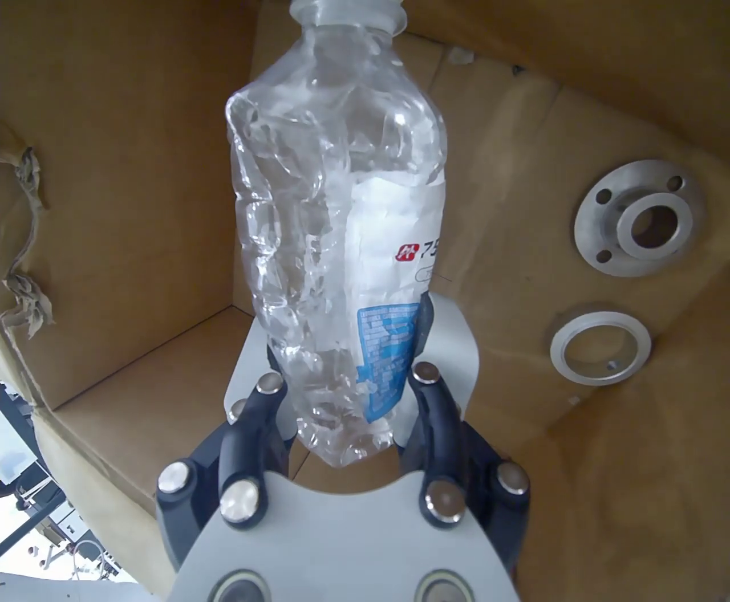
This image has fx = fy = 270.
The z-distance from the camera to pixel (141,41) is 10.7 cm.
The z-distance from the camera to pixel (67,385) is 14.5 cm.
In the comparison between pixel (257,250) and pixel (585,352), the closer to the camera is pixel (257,250).
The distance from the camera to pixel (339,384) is 10.0 cm.
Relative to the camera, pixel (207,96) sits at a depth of 15.0 cm.
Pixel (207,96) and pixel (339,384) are 17.6 cm apart.
